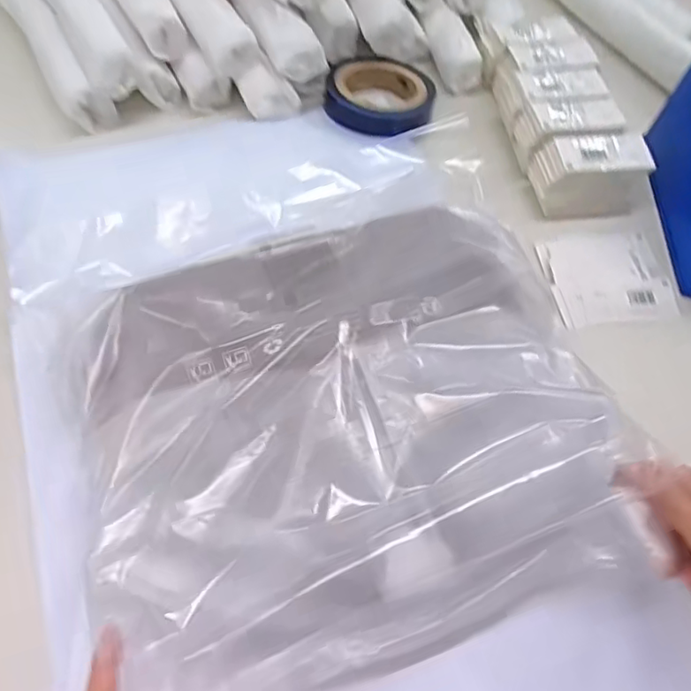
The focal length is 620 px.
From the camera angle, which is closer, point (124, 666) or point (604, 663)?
point (124, 666)

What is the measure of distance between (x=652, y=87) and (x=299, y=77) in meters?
0.409

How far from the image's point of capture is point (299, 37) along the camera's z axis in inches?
23.21

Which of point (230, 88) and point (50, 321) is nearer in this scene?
point (50, 321)

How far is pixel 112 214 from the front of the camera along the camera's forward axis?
473 mm

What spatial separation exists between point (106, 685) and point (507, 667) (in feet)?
0.772

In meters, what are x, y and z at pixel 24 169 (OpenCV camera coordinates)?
(-0.300, -0.165, 0.581)

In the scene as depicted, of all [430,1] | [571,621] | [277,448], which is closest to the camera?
[277,448]

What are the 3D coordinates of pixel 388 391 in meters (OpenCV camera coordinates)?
(0.027, 0.029, 0.390)

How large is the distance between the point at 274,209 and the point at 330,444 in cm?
22.0

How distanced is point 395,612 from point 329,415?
0.122 metres

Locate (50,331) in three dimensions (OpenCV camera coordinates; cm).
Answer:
(-20.7, -1.0, 43.8)

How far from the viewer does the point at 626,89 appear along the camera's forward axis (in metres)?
0.726

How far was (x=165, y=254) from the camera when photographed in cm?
47.5

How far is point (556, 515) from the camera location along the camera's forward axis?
0.377 metres

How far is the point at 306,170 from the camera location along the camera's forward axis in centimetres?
52.5

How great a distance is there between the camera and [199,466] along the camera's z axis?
1.150 feet

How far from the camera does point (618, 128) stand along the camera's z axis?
0.590 m

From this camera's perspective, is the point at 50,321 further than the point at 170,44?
No

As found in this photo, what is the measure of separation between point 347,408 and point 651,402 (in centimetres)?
69.5

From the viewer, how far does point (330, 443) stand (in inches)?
14.65

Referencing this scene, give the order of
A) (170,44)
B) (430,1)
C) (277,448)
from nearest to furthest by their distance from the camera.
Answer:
1. (277,448)
2. (170,44)
3. (430,1)

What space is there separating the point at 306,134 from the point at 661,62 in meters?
0.444
